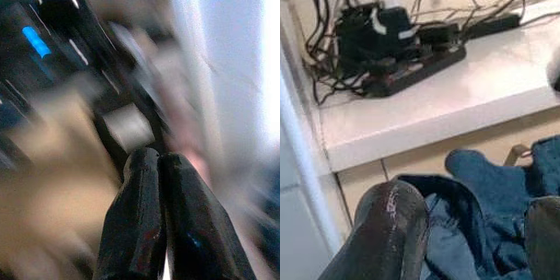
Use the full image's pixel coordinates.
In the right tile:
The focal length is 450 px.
**Question:** how about the denim near [499, 221], is it farther than 0.6 metres from the camera
True or false?
**Answer:** False.

**Question:** How far would I have to move to get from the denim near [499, 221] to the surface at [445, 195] in a straight line? Round it.
**Answer:** 0.06 metres.

**Question:** Note to self: check how much farther the surface at [367, 147] is from the camera than the surface at [331, 273]. Round it.
**Answer:** 0.47 metres.

**Question:** What's the extra depth of the surface at [467, 46] beyond the surface at [453, 164]? Round it.
**Answer:** 0.38 metres.

**Question:** Of the surface at [405, 134] and the surface at [445, 195], which is a longer way from the camera?
**Answer:** The surface at [405, 134].

